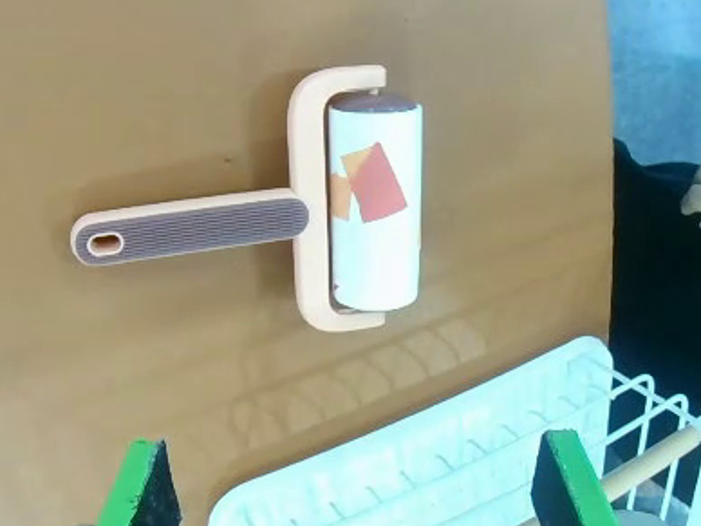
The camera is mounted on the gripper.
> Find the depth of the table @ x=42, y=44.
25.7 cm
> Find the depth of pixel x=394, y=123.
29.2 cm
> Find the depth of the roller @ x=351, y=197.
30.6 cm
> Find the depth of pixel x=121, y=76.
27.7 cm
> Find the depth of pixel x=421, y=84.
34.2 cm
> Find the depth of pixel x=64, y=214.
28.7 cm
